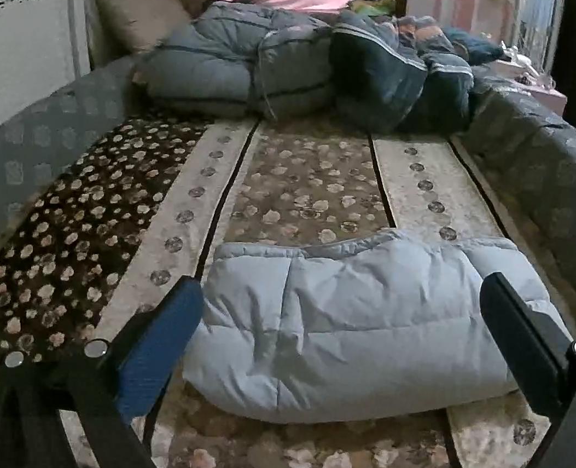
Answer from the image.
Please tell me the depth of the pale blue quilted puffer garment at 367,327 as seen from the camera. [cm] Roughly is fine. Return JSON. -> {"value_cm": 42}
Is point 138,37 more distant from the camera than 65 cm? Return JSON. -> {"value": true}
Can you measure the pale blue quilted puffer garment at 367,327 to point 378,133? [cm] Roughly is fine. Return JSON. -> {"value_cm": 92}
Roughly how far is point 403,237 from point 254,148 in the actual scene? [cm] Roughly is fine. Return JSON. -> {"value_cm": 71}
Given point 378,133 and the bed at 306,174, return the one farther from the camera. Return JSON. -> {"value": "point 378,133"}
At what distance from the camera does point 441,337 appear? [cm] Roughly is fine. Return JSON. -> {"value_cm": 40}
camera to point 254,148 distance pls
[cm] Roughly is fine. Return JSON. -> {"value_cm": 110}
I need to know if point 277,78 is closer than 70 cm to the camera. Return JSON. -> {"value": false}
